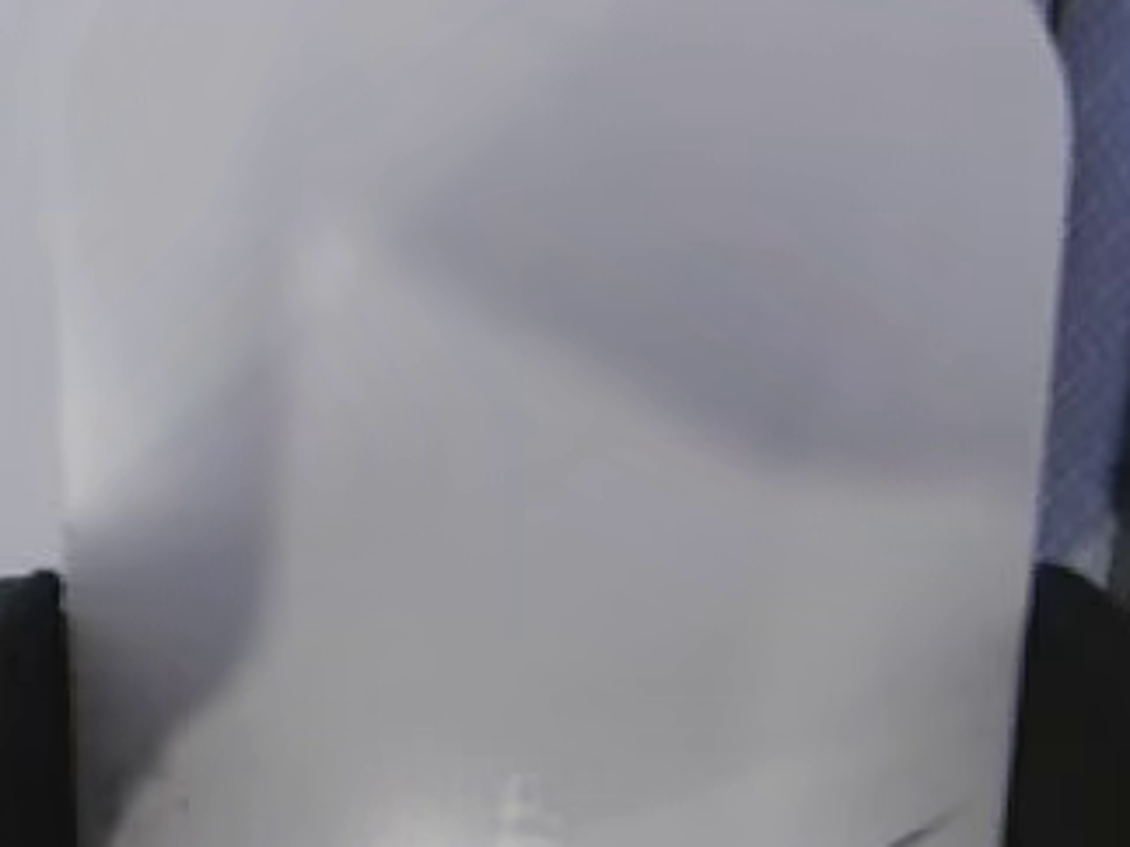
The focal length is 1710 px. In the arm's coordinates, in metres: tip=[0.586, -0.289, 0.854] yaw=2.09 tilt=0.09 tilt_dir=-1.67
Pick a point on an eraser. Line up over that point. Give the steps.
Eraser: pixel (561, 421)
Going straight down, the gripper lands at: (516, 676)
Gap right in the picture: about 0.003 m
Gap up in the picture: about 0.024 m
Picture right, in the arm's axes = (cos(yaw), sin(yaw)) = (cos(2.09), sin(2.09)) = (-0.496, 0.868)
Picture up, in the arm's axes = (-sin(yaw), cos(yaw)) = (-0.868, -0.496)
Move = gap right * picture right + gap up * picture up = 0.003 * (-0.496, 0.868) + 0.024 * (-0.868, -0.496) = (-0.022, -0.009) m
Goal = tip + move = (0.586, -0.289) + (-0.022, -0.009) = (0.564, -0.298) m
Length of the move = sqrt((-0.022)^2 + (-0.009)^2) = 0.024 m
Lined up before the move (within 0.02 m)? 0.024 >= 0.02, so no
